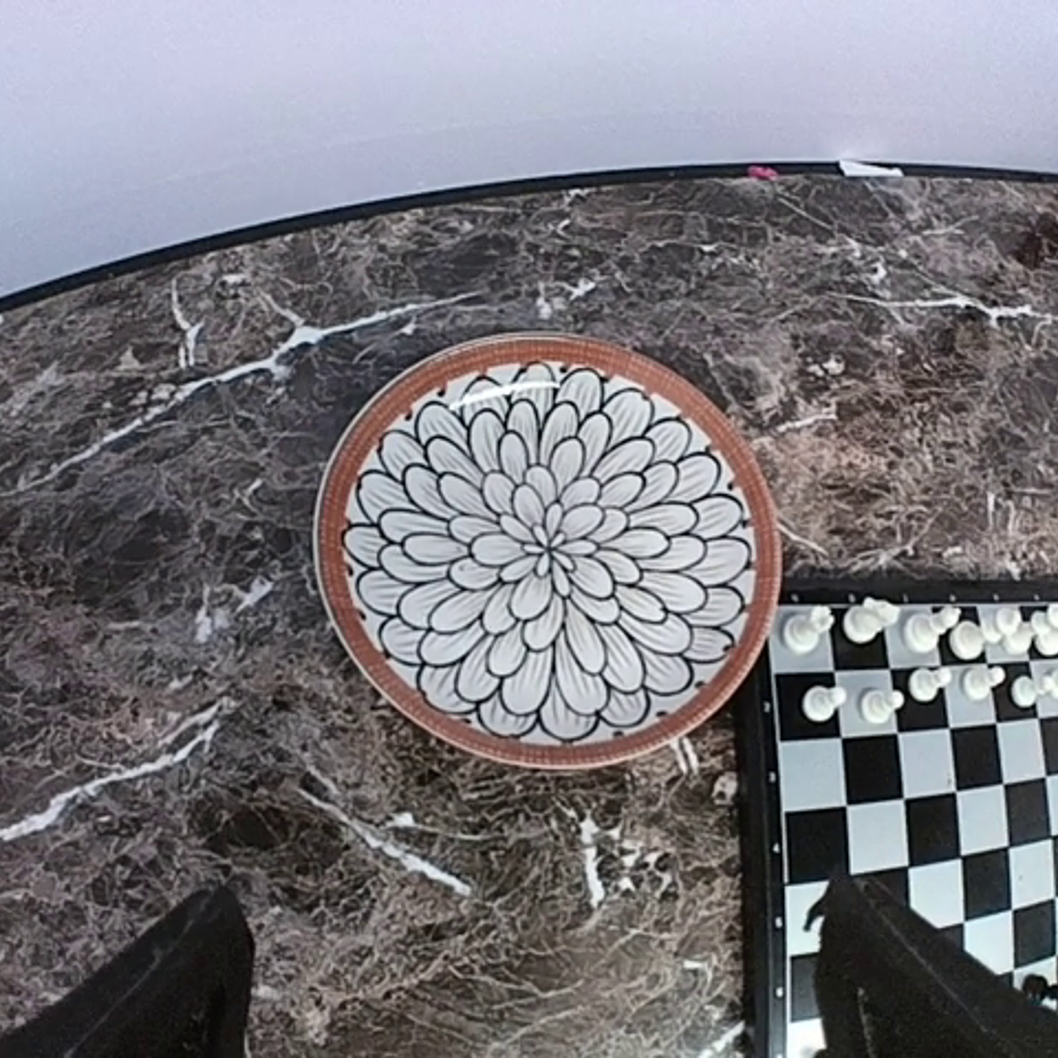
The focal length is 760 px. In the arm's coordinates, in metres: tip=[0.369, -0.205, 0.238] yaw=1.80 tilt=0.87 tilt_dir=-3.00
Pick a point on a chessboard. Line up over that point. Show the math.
Chessboard: at (1012, 821)
Going straight down, the gripper lands at: (475, 888)
Offset right in the picture ≈ 0.263 m
Offset up in the picture ≈ 0.006 m
Picture right, in the arm's axes = (cos(yaw), sin(yaw)) = (cos(1.80), sin(1.80)) = (-0.227, 0.974)
Picture up, in the arm's axes = (-sin(yaw), cos(yaw)) = (-0.974, -0.227)
Move = offset right * picture right + offset up * picture up = 0.263 * (-0.227, 0.974) + 0.006 * (-0.974, -0.227) = (-0.066, 0.255) m
New position = tip + move = (0.369, -0.205) + (-0.066, 0.255) = (0.303, 0.050) m
Distance to move = sqrt((-0.066)^2 + 0.255^2) = 0.263 m
Lined up already (within 0.02 m)? 0.263 >= 0.02, so no
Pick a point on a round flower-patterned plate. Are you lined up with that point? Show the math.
Round flower-patterned plate: at (547, 541)
Going straight down, the gripper lands at: (475, 888)
Offset right in the picture ≈ 0.031 m
Offset up in the picture ≈ 0.155 m
Picture right, in the arm's axes = (cos(yaw), sin(yaw)) = (cos(1.80), sin(1.80)) = (-0.227, 0.974)
Picture up, in the arm's axes = (-sin(yaw), cos(yaw)) = (-0.974, -0.227)
Move = offset right * picture right + offset up * picture up = 0.031 * (-0.227, 0.974) + 0.155 * (-0.974, -0.227) = (-0.158, -0.005) m
New position = tip + move = (0.369, -0.205) + (-0.158, -0.005) = (0.211, -0.210) m
Distance to move = sqrt((-0.158)^2 + (-0.005)^2) = 0.158 m
Lined up (within 0.02 m)? 0.158 >= 0.02, so no
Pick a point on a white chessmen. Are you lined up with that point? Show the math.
White chessmen: at (803, 633)
Going straight down, the gripper lands at: (475, 888)
Offset right in the picture ≈ 0.147 m
Offset up in the picture ≈ 0.105 m
Picture right, in the arm's axes = (cos(yaw), sin(yaw)) = (cos(1.80), sin(1.80)) = (-0.227, 0.974)
Picture up, in the arm's axes = (-sin(yaw), cos(yaw)) = (-0.974, -0.227)
Move = offset right * picture right + offset up * picture up = 0.147 * (-0.227, 0.974) + 0.105 * (-0.974, -0.227) = (-0.136, 0.119) m
New position = tip + move = (0.369, -0.205) + (-0.136, 0.119) = (0.233, -0.086) m
Distance to move = sqrt((-0.136)^2 + 0.119^2) = 0.181 m
Lined up (within 0.02 m)? 0.181 >= 0.02, so no
